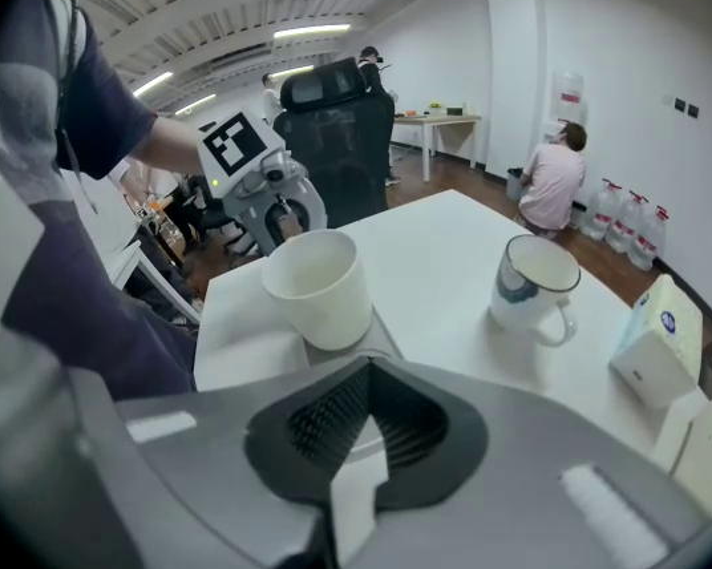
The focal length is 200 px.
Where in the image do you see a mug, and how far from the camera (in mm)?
(534,285), 128 mm

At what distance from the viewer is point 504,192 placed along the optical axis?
5.628 ft

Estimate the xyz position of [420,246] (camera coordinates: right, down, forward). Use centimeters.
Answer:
(10.9, -6.4, 32.4)

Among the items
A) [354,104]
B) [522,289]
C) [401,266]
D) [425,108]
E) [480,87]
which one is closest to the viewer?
[522,289]

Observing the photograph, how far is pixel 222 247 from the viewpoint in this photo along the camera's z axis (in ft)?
6.59

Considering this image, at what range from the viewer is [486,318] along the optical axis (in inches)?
8.44

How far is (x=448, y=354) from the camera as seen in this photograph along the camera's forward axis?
20.0 cm

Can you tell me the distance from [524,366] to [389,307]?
171 mm

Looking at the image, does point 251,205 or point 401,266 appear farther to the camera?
point 401,266

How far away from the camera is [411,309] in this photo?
0.25 meters

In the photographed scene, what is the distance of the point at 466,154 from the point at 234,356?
314.7cm

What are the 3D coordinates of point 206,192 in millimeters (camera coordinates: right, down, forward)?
(-1389, -802, 1511)

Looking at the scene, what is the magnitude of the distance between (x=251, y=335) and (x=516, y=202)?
2360 mm

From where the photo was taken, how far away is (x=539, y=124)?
3.535ft

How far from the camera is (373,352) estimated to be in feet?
0.67

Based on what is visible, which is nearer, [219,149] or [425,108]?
[219,149]

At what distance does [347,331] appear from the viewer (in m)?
0.19
